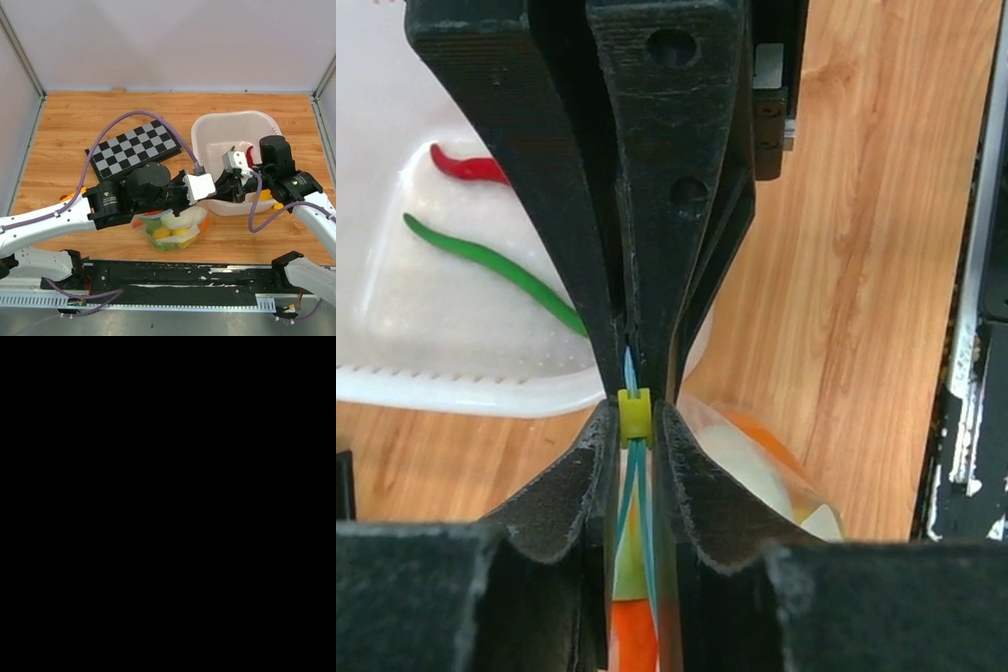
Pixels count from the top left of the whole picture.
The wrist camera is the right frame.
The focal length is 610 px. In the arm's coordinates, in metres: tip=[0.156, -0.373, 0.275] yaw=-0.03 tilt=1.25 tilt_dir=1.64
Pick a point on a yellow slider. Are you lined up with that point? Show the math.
Yellow slider: pixel (636, 409)
Going straight down, the gripper lands at: (750, 503)
Gap right in the picture ≈ 0.001 m
Gap up in the picture ≈ -0.001 m
Picture right, in the arm's axes = (cos(yaw), sin(yaw)) = (cos(-0.03), sin(-0.03)) = (1.000, -0.030)
Picture up, in the arm's axes = (-sin(yaw), cos(yaw)) = (0.030, 1.000)
Move = gap right * picture right + gap up * picture up = 0.001 * (1.000, -0.030) + (-0.001) * (0.030, 1.000) = (0.001, -0.001) m
New position = tip + move = (0.156, -0.373) + (0.001, -0.001) = (0.157, -0.374) m
Length of the move = sqrt(0.001^2 + (-0.001)^2) = 0.001 m
Lined up (within 0.02 m)? 0.001 < 0.02, so yes
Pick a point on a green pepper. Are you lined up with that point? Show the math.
Green pepper: pixel (490, 262)
Going straight down, the gripper lands at: (750, 503)
Gap right in the picture ≈ -0.189 m
Gap up in the picture ≈ 0.182 m
Picture right, in the arm's axes = (cos(yaw), sin(yaw)) = (cos(-0.03), sin(-0.03)) = (1.000, -0.030)
Picture up, in the arm's axes = (-sin(yaw), cos(yaw)) = (0.030, 1.000)
Move = gap right * picture right + gap up * picture up = -0.189 * (1.000, -0.030) + 0.182 * (0.030, 1.000) = (-0.184, 0.188) m
New position = tip + move = (0.156, -0.373) + (-0.184, 0.188) = (-0.028, -0.185) m
Length of the move = sqrt((-0.184)^2 + 0.188^2) = 0.263 m
Lined up (within 0.02 m)? 0.263 >= 0.02, so no
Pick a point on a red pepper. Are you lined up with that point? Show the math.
Red pepper: pixel (465, 168)
Going straight down, the gripper lands at: (750, 503)
Gap right in the picture ≈ -0.218 m
Gap up in the picture ≈ 0.272 m
Picture right, in the arm's axes = (cos(yaw), sin(yaw)) = (cos(-0.03), sin(-0.03)) = (1.000, -0.030)
Picture up, in the arm's axes = (-sin(yaw), cos(yaw)) = (0.030, 1.000)
Move = gap right * picture right + gap up * picture up = -0.218 * (1.000, -0.030) + 0.272 * (0.030, 1.000) = (-0.210, 0.279) m
New position = tip + move = (0.156, -0.373) + (-0.210, 0.279) = (-0.054, -0.094) m
Length of the move = sqrt((-0.210)^2 + 0.279^2) = 0.349 m
Lined up (within 0.02 m)? 0.349 >= 0.02, so no
